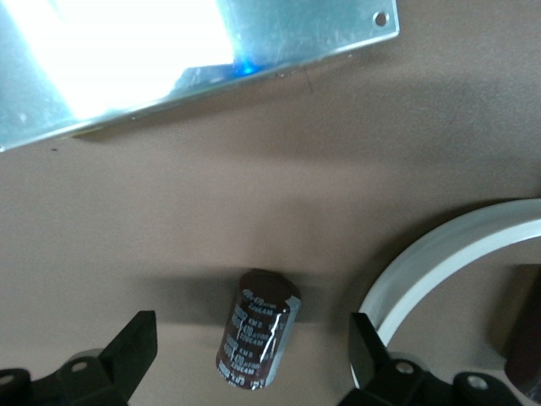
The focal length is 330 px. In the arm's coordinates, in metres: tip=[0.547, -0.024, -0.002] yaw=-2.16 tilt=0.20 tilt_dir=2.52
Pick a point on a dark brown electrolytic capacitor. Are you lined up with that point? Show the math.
Dark brown electrolytic capacitor: at (265, 306)
Spot straight below the gripper: (252, 330)
Gap right in the picture ≈ 0.007 m
Gap up in the picture ≈ 0.027 m
Picture right, in the arm's axes = (cos(yaw), sin(yaw)) = (cos(-2.16), sin(-2.16)) = (-0.556, -0.831)
Picture up, in the arm's axes = (-sin(yaw), cos(yaw)) = (0.831, -0.556)
Move = gap right × picture right + gap up × picture up = 0.007 × (-0.556, -0.831) + 0.027 × (0.831, -0.556) = (0.019, -0.021) m
Target = tip + move = (0.547, -0.024) + (0.019, -0.021) = (0.566, -0.045) m
Length of the move = √(0.019² + (-0.021)²) = 0.028 m
Lined up (within 0.02 m)? 0.028 ≥ 0.02, so no
